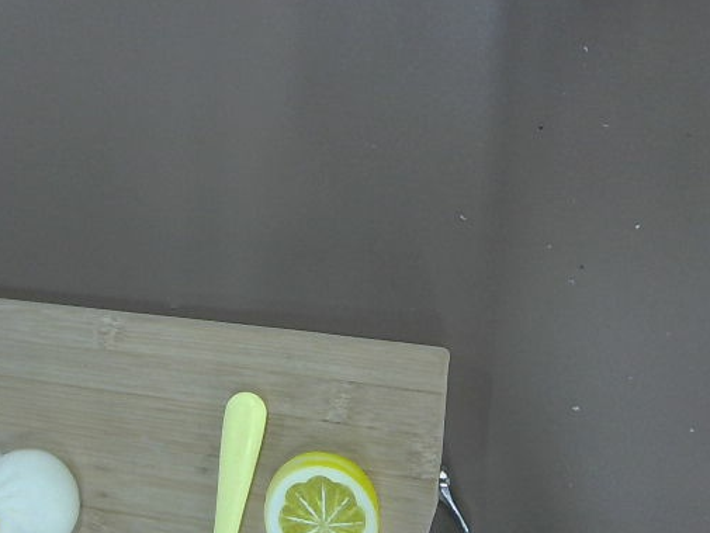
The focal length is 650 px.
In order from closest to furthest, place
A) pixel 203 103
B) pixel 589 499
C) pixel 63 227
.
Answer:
1. pixel 589 499
2. pixel 203 103
3. pixel 63 227

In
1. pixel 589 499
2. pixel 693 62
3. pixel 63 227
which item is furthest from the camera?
pixel 63 227

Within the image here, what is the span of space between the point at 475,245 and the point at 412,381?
7.8 centimetres

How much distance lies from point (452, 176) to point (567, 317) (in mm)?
93

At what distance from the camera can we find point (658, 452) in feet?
1.066

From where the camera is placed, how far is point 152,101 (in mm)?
371

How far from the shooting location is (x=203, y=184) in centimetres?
36.8

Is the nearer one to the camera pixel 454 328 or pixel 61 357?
pixel 454 328

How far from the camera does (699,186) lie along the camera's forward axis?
0.312m

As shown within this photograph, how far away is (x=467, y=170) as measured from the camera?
0.336 metres

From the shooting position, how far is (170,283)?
377 mm

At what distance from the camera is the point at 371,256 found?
0.350 metres

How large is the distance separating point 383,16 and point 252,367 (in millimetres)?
200

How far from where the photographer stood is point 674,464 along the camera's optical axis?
1.062ft

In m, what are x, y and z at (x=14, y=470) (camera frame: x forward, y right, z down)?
(0.361, -0.183, 0.110)

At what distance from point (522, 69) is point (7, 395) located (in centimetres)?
34.1

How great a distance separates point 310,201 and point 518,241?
4.46 inches

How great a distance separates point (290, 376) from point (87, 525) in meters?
0.150

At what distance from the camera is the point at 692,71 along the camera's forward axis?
308 mm

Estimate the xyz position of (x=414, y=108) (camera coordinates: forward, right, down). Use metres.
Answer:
(0.339, 0.031, -0.083)

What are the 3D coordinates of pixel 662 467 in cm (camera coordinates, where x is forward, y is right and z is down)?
(32.5, 15.4, 10.1)

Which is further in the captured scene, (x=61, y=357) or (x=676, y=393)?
(x=61, y=357)

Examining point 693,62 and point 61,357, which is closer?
point 693,62
